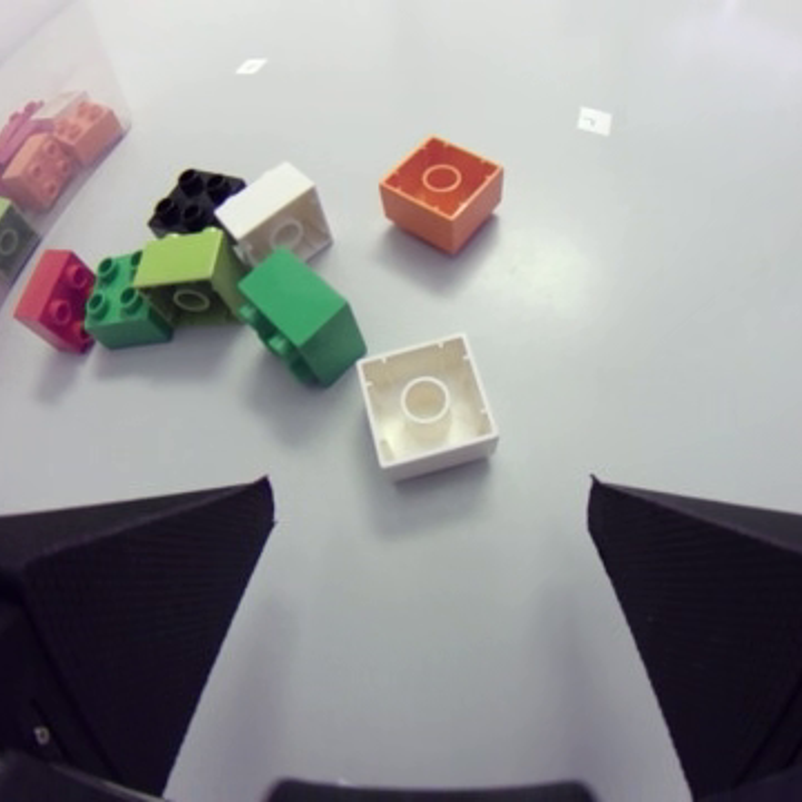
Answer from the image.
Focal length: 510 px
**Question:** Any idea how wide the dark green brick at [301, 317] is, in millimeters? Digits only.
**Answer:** 26

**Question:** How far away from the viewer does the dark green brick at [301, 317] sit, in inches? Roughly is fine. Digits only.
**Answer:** 5

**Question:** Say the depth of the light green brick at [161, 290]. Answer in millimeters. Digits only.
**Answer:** 158

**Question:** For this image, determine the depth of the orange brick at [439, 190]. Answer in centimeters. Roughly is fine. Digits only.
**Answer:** 16

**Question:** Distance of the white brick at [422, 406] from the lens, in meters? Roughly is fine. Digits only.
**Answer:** 0.14

